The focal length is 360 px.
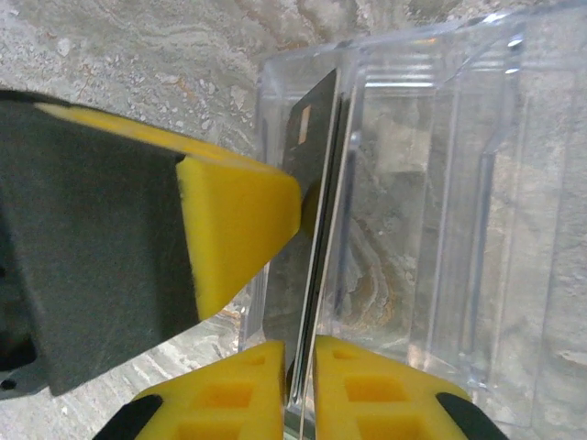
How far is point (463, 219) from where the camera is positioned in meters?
0.128

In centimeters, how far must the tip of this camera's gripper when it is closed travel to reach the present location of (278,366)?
1.9

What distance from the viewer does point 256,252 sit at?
8.6cm

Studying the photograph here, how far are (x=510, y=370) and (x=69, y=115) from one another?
150mm

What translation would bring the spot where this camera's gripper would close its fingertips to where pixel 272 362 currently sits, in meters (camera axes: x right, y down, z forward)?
(-0.006, -0.005, -0.017)

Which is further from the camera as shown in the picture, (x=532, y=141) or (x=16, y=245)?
(x=532, y=141)

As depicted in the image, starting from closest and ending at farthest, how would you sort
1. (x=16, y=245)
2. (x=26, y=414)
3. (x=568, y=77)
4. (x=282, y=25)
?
1. (x=16, y=245)
2. (x=568, y=77)
3. (x=282, y=25)
4. (x=26, y=414)

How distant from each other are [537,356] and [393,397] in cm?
8.2

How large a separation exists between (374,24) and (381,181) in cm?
6.1

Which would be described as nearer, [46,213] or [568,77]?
[46,213]

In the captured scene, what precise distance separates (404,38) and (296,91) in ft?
0.153

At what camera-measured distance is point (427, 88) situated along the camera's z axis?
13.2cm

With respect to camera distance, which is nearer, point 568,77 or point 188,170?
point 188,170

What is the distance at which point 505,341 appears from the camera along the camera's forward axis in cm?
12.4

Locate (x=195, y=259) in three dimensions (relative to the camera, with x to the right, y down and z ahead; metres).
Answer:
(-0.020, 0.008, 0.073)

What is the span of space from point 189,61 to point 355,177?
3.97 inches

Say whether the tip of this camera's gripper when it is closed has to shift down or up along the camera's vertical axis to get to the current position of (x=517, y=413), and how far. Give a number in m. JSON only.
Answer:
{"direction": "down", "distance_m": 0.032}

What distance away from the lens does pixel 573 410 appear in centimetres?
11.7

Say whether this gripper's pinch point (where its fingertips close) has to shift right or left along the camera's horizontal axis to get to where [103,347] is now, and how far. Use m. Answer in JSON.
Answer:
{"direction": "left", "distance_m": 0.040}

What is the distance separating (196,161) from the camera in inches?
2.72

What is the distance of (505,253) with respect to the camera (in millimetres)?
124

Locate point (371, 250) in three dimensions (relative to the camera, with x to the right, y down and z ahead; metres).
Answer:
(0.030, 0.012, 0.142)

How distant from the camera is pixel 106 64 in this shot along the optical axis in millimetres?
195

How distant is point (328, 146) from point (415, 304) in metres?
0.082

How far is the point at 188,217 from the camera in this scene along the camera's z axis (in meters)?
0.071

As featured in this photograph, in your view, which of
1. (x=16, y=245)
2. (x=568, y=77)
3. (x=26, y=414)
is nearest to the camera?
(x=16, y=245)

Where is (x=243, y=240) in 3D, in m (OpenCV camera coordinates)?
(-0.012, 0.005, 0.082)
